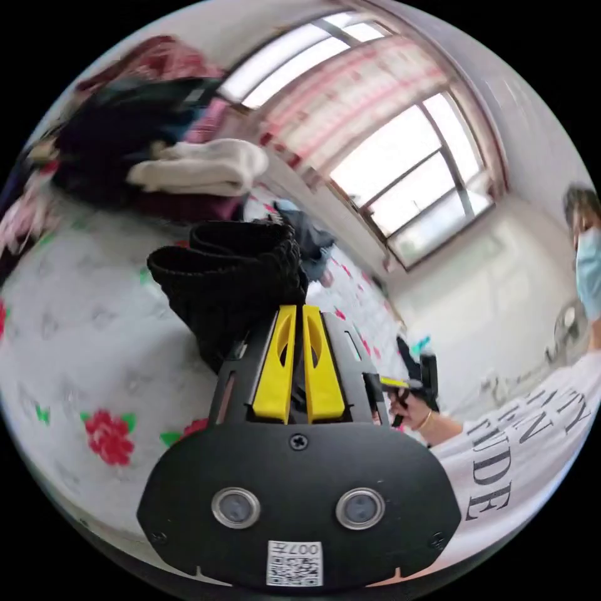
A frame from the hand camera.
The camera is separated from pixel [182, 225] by 45.2 cm.
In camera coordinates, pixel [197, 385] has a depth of 25.5 cm.
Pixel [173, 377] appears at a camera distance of 23.6 cm.
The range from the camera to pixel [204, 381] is 26.6 cm.
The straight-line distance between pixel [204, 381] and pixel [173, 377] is 5.7 cm.
